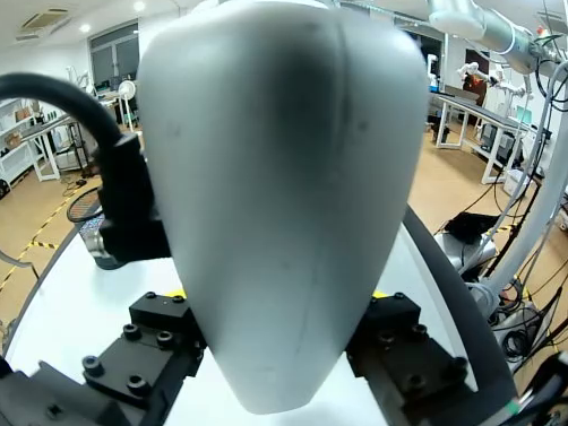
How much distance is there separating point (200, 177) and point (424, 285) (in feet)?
1.047

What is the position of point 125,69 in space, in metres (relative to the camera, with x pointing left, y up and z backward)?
(3.657, 3.218, -3.850)

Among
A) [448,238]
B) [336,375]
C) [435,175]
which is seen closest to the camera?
[336,375]

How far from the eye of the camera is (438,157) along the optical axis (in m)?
2.566

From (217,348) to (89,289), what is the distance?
0.302 meters

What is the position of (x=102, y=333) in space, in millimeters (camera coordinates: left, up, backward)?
(210, -150, -195)

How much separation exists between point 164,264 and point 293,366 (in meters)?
0.280

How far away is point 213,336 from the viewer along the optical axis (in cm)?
7.2

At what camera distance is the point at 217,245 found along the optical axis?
0.050 metres

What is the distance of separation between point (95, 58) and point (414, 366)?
648.8 centimetres

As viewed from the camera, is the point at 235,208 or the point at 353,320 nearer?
the point at 235,208

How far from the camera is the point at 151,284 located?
0.879 ft

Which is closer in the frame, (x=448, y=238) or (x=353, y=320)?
(x=353, y=320)

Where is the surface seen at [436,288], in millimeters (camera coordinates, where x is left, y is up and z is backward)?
(-200, -104, -259)

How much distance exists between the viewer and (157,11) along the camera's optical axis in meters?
3.135

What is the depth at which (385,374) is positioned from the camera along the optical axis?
0.173ft

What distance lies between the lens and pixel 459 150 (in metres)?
2.857

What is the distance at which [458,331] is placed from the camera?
0.657 feet

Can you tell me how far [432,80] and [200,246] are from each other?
4.793 meters

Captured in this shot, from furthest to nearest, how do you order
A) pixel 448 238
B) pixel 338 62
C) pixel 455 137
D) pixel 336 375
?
pixel 455 137, pixel 448 238, pixel 336 375, pixel 338 62

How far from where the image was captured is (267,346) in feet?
0.217

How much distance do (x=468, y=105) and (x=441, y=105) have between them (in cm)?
80.1

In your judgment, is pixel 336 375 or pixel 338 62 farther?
pixel 336 375
